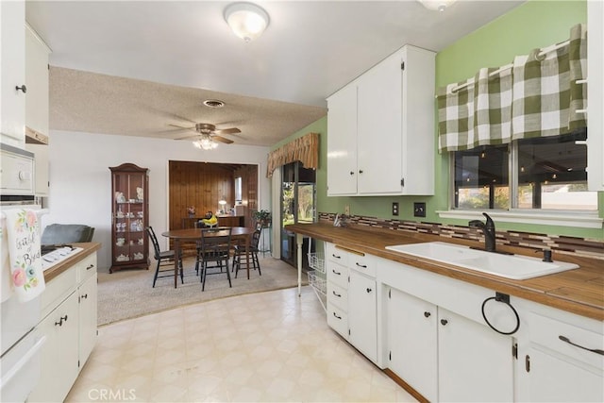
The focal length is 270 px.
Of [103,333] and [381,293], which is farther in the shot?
[103,333]

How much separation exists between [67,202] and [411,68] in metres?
5.55

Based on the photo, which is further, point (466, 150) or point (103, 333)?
point (103, 333)

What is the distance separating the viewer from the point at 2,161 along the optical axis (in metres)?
1.03

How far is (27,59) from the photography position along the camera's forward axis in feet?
5.66

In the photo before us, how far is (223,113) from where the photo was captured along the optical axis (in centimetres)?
369

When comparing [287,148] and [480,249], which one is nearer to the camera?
[480,249]

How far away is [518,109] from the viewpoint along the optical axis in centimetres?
159

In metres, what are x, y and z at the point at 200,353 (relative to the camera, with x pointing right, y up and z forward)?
(-0.80, -1.20, 2.17)

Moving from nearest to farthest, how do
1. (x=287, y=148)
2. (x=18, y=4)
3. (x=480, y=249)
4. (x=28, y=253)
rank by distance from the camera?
1. (x=28, y=253)
2. (x=18, y=4)
3. (x=480, y=249)
4. (x=287, y=148)

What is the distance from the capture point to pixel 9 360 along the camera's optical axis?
98cm

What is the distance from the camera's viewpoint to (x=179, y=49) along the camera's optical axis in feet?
6.70

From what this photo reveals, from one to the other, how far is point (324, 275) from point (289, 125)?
231 centimetres

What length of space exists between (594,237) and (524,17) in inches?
51.6

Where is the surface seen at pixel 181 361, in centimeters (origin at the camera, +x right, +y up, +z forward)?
(-91, -121, 208)

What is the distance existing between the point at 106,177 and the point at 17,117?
166 inches

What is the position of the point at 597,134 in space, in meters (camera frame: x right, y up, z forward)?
(1.18, 0.27, 1.10)

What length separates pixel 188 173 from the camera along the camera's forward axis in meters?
7.84

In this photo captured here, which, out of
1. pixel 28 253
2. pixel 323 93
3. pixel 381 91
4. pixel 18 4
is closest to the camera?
pixel 28 253

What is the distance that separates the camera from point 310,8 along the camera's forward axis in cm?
161

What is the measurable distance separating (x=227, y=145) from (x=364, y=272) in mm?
4471

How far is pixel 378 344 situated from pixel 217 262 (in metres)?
3.57

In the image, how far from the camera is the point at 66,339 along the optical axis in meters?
1.61
